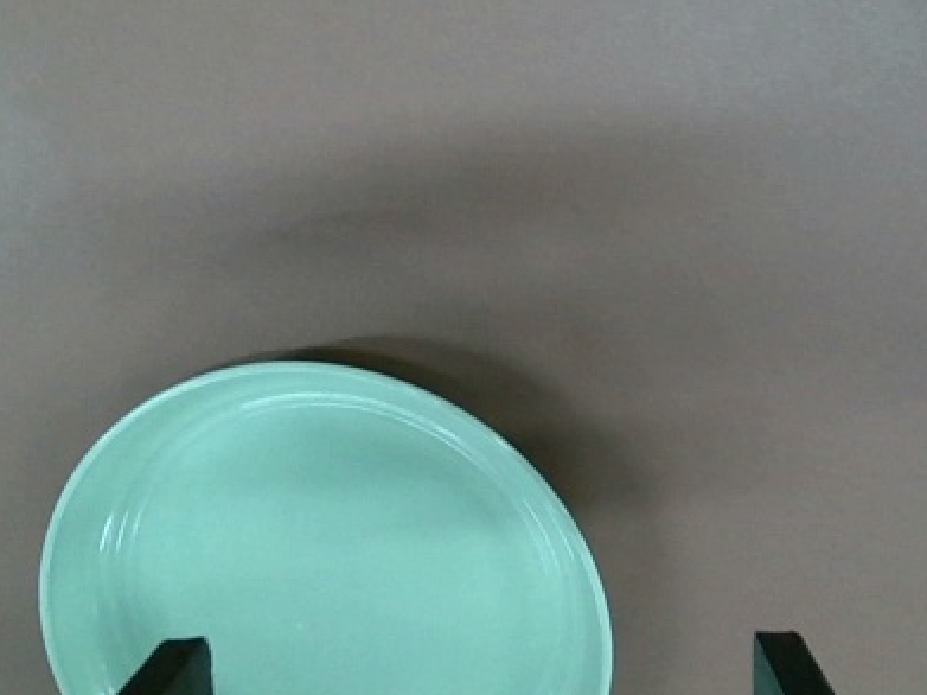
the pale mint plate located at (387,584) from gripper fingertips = 17.2 centimetres
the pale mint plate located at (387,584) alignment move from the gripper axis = 4.3 centimetres left and 5.4 centimetres down
